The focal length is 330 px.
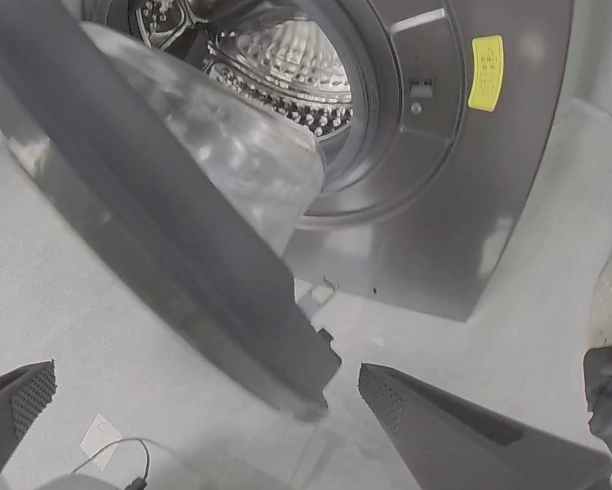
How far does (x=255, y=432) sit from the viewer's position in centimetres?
55.5

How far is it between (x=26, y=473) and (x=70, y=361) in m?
0.328

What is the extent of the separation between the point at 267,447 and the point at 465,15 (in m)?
0.625

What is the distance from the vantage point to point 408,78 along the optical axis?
8.83 inches

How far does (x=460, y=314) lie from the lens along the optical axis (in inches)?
20.73

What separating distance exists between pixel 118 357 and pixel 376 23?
31.79 inches

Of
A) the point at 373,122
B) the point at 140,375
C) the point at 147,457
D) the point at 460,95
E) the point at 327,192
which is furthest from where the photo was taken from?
the point at 140,375

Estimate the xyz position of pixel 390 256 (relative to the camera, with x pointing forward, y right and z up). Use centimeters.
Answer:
(44.9, 11.1, -1.6)

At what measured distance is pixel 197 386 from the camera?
620 millimetres

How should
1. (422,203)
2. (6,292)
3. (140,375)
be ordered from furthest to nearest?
1. (6,292)
2. (140,375)
3. (422,203)

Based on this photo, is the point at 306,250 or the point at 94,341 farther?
the point at 94,341

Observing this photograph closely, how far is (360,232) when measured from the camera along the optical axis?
42.3 centimetres

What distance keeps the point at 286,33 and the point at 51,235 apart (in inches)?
43.74

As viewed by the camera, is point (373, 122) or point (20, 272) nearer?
point (373, 122)

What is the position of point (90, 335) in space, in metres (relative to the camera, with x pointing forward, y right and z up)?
(0.733, -0.544, -0.258)

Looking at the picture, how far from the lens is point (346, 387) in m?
0.569

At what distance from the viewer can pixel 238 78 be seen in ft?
1.887

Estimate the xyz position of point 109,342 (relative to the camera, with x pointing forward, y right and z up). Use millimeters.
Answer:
(711, -468, -259)

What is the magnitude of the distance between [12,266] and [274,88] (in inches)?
48.63

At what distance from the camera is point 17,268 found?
3.136 feet

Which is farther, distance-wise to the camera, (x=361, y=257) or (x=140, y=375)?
(x=140, y=375)

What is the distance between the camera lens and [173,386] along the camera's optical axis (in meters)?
0.628

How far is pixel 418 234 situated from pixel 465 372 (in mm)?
305
